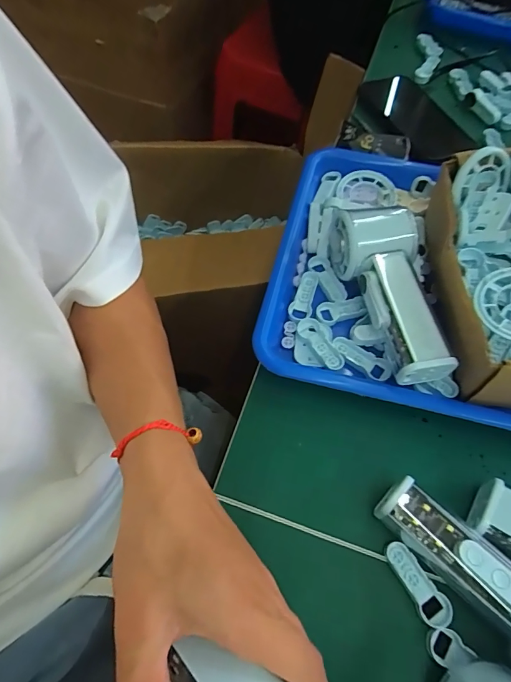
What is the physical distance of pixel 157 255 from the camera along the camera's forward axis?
54.3cm

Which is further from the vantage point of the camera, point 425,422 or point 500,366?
point 425,422

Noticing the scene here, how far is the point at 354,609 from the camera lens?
0.262 metres

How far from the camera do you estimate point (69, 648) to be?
0.967 feet

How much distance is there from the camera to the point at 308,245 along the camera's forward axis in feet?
1.202

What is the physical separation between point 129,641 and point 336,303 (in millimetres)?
268

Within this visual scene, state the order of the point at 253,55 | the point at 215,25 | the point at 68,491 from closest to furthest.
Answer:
the point at 68,491, the point at 253,55, the point at 215,25

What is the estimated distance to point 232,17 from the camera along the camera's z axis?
1.034 m

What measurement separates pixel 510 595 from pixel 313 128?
732mm

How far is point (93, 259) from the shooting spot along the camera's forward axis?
270 mm

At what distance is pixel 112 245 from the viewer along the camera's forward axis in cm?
28.0

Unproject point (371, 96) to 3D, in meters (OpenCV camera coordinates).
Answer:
(0.132, -0.278, 0.453)

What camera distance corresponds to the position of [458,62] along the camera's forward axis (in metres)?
0.507

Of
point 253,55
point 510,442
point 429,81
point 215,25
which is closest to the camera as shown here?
point 510,442

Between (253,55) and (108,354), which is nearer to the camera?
(108,354)

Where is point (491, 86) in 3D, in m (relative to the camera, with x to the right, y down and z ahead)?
(0.285, -0.308, 0.482)

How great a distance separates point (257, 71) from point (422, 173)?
0.639m

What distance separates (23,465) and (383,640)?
0.794 ft

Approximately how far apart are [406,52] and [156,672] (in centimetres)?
68.0

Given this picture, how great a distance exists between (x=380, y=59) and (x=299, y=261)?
0.400 metres

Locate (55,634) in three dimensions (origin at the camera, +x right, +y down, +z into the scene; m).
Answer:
(-0.147, 0.217, 0.294)

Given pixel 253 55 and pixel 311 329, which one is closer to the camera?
pixel 311 329

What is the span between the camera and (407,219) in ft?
1.081
